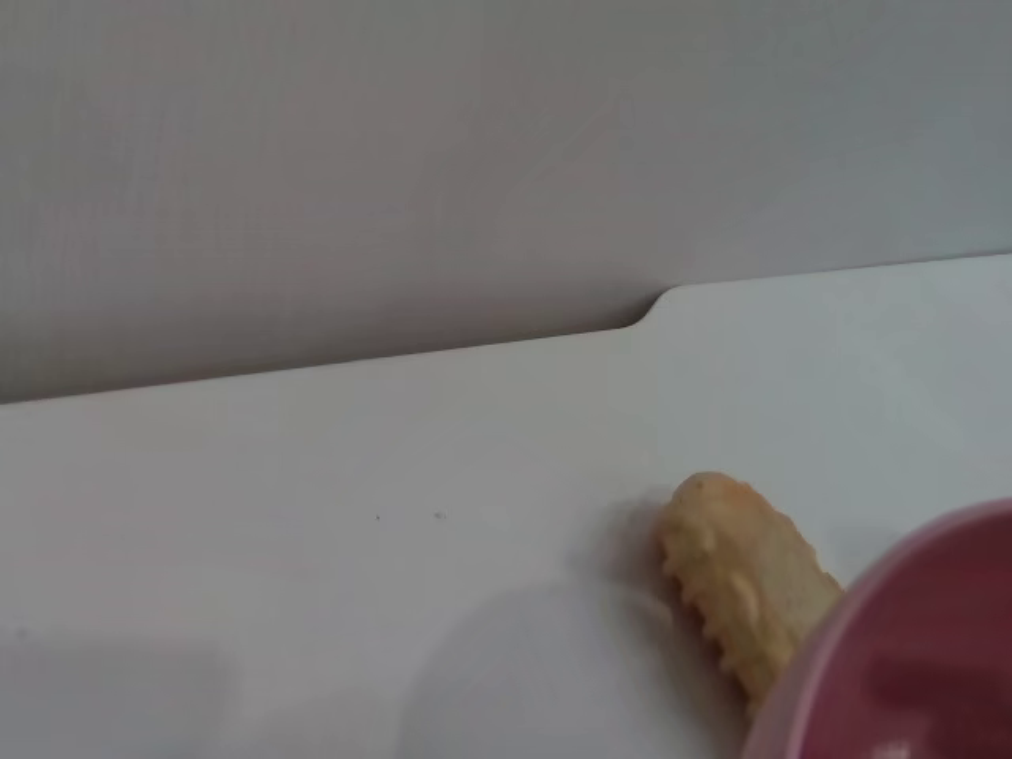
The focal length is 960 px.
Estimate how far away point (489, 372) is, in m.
0.44
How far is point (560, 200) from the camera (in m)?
0.43
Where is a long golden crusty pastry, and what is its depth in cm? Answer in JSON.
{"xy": [745, 566], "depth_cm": 36.0}
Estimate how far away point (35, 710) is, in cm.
27.7
